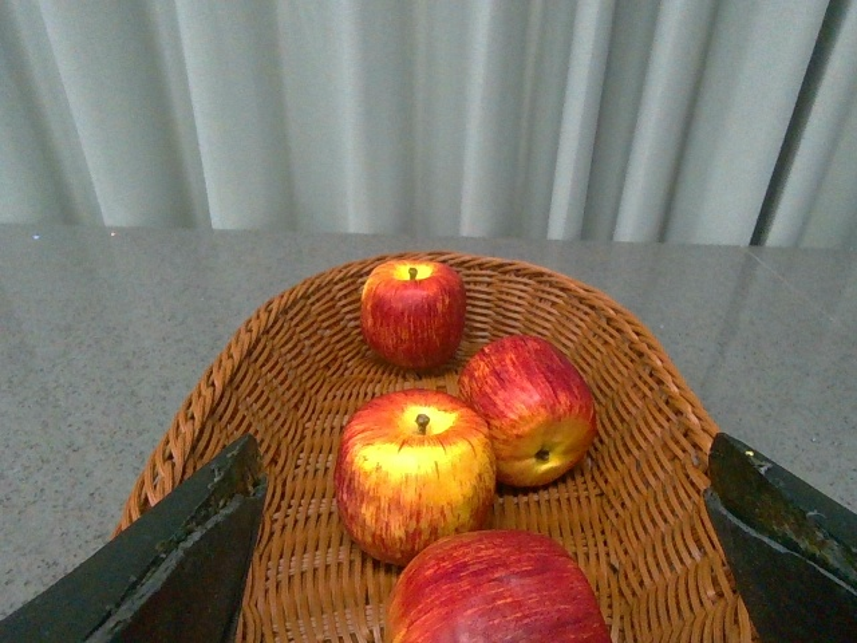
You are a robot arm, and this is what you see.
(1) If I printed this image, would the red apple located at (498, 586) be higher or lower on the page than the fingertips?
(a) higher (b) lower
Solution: (b) lower
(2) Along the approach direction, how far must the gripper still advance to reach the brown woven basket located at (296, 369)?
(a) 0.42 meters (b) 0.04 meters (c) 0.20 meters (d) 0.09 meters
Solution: (c) 0.20 meters
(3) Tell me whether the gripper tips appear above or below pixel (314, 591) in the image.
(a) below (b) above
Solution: (b) above
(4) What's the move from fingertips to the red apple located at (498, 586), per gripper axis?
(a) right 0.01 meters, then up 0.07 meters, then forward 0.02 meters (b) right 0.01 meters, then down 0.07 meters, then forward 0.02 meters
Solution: (b) right 0.01 meters, then down 0.07 meters, then forward 0.02 meters
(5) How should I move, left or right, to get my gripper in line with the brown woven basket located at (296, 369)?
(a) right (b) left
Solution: (b) left
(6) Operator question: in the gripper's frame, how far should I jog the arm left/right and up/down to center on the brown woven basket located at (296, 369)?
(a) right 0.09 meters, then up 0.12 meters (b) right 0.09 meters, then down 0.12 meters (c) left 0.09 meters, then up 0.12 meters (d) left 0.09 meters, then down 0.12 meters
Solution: (d) left 0.09 meters, then down 0.12 meters
